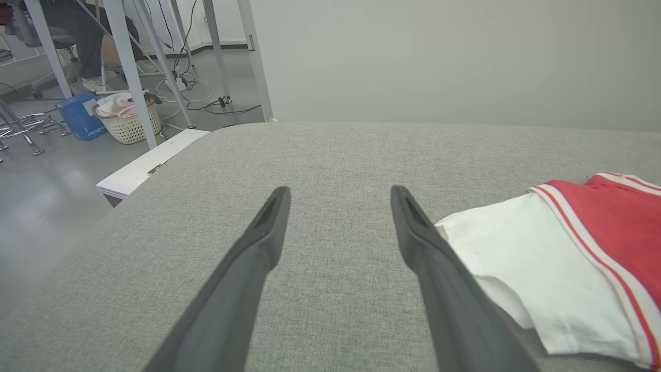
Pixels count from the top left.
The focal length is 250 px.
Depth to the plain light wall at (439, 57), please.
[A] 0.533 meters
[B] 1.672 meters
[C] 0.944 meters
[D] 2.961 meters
[A] 0.533 meters
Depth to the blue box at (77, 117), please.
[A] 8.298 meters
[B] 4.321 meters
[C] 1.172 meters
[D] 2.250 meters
[C] 1.172 meters
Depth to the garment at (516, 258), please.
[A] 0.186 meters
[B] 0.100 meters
[A] 0.186 meters
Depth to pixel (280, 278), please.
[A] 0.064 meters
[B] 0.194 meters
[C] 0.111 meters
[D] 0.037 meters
[B] 0.194 meters
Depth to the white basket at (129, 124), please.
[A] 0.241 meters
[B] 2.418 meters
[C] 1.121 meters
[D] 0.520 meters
[C] 1.121 meters
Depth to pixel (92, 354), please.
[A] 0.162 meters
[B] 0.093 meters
[A] 0.162 meters
